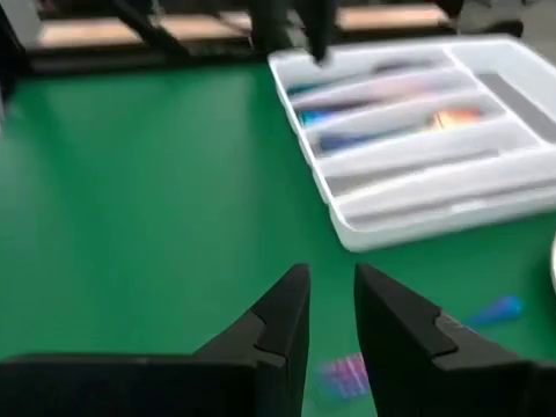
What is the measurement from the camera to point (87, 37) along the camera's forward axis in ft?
2.01

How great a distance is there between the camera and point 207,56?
564 millimetres

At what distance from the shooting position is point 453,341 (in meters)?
0.06

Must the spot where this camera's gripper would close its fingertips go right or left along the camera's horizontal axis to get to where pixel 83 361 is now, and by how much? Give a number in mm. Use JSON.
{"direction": "left", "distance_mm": 34}

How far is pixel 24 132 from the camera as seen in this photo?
1.513 feet

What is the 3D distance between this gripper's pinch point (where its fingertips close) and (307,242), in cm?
25.2

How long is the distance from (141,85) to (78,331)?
1.180 feet

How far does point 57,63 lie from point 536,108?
2.235 feet

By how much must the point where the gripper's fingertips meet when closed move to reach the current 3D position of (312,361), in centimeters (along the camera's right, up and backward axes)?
(1.0, -9.8, -17.7)

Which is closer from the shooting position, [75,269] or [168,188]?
[75,269]

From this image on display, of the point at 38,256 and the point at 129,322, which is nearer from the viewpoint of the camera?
the point at 129,322

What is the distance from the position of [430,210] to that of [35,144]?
17.73 inches

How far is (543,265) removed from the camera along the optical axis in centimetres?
34.3

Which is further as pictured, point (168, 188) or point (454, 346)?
point (168, 188)

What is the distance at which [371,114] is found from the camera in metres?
0.45

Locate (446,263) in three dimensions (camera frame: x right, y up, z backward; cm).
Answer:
(15.9, -5.2, -34.4)

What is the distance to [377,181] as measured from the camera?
408mm

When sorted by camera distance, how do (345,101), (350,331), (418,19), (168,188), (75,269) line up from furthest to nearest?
(418,19), (345,101), (168,188), (75,269), (350,331)

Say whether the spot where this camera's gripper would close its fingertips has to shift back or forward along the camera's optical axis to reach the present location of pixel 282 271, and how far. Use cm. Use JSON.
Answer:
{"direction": "forward", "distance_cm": 23.0}

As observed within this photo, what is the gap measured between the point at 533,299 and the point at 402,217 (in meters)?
0.14

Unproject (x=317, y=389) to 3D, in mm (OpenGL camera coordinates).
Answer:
(29, -133, -272)

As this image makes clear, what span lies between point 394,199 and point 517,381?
355 mm

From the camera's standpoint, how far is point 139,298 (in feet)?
1.05

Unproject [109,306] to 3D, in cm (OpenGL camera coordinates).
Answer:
(-13.8, -8.1, -31.5)

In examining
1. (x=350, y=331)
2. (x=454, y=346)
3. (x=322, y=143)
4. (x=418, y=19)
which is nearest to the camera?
(x=454, y=346)

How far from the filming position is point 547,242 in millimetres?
361

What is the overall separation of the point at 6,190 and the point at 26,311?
15.3 centimetres
